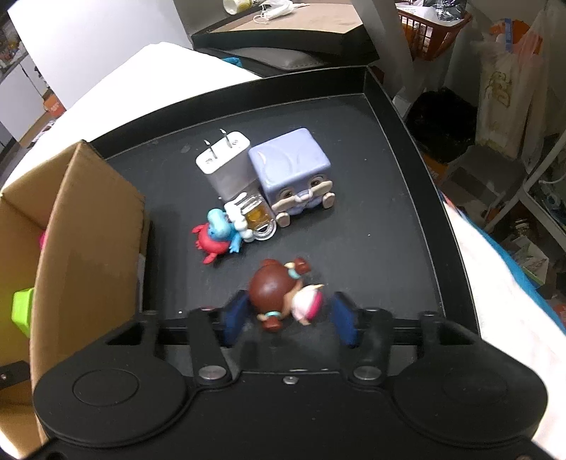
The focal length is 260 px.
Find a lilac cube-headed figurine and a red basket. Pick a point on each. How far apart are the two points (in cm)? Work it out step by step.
Lilac cube-headed figurine: at (292, 165), depth ~ 16.1 cm
Red basket: at (429, 39), depth ~ 28.2 cm
Gap across the image ~ 33.8 cm
Depth gap = 28.2 - 16.1 = 12.1 cm
Distance = sqrt(gap across the image**2 + depth gap**2) = sqrt(33.8**2 + 12.1**2) = 35.9 cm
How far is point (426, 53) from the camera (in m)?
0.315
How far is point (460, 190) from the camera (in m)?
0.711
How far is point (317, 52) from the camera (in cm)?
33.2
